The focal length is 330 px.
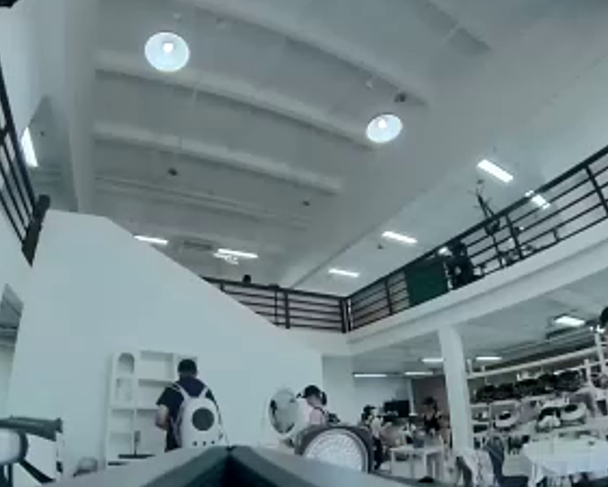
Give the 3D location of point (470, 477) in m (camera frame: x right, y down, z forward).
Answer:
(1.442, 1.818, 2.184)

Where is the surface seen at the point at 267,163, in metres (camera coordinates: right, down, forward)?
(-0.752, -1.716, 6.926)

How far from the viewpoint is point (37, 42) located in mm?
2624

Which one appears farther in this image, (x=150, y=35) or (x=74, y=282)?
(x=150, y=35)

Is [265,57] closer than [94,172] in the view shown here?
Yes

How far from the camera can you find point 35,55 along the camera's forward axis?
2649mm

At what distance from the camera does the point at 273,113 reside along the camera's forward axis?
19.675ft

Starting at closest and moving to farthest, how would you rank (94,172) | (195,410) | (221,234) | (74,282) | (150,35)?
(195,410), (74,282), (150,35), (94,172), (221,234)

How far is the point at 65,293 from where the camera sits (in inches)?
121.89

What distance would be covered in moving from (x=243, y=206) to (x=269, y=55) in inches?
145.15

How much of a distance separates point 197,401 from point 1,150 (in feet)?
10.058

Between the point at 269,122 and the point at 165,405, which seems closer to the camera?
the point at 165,405

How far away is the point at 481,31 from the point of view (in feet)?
14.912

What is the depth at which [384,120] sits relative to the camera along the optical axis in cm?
464.8

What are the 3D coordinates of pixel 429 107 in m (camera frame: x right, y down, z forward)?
(2.388, -2.565, 6.029)

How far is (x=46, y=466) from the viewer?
1.513 metres

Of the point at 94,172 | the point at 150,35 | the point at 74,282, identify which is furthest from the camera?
the point at 94,172

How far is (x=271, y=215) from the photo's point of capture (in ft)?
27.336

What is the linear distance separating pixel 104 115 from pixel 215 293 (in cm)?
410.5

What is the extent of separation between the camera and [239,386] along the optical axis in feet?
12.200

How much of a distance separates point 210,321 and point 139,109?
13.625 ft

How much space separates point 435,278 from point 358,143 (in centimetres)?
317.1

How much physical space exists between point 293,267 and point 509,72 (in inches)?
271.28
